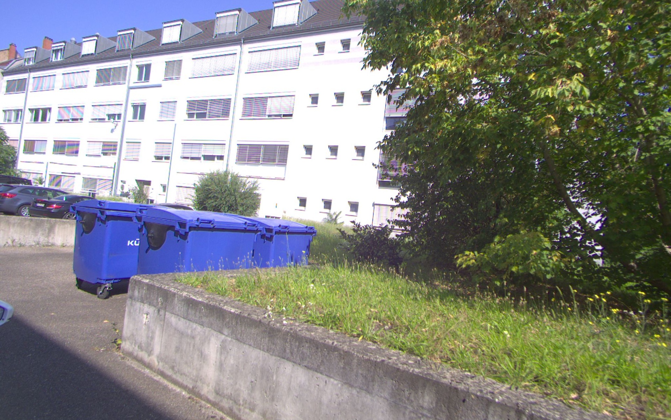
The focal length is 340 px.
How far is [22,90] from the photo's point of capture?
35603 mm

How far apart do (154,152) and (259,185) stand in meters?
13.4

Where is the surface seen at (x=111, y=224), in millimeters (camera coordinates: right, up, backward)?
(-3088, -68, -4722)

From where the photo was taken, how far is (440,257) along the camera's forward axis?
22.7 ft

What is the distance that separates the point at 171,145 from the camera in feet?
84.7

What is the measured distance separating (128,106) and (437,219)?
29880 millimetres

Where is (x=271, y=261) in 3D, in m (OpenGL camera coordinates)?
(-0.94, -0.57, -4.91)

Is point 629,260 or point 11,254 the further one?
point 11,254

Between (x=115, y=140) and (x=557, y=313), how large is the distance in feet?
109

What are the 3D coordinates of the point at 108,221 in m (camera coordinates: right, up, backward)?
(-3.12, -0.03, -4.71)

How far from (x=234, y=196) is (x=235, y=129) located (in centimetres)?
806

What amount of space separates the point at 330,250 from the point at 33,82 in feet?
138

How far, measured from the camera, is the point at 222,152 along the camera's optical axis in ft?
78.2

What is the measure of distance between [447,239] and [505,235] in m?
2.19

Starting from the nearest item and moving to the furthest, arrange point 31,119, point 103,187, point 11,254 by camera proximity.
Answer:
point 11,254
point 103,187
point 31,119

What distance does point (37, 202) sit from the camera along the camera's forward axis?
13916 mm

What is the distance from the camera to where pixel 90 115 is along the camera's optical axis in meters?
30.3

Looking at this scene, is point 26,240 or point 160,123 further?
point 160,123

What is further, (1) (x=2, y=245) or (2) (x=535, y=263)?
(1) (x=2, y=245)

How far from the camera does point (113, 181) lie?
28.1 m

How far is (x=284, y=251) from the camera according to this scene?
5.13 meters

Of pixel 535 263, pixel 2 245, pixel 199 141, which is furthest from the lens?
pixel 199 141

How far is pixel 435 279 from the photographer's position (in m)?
5.37
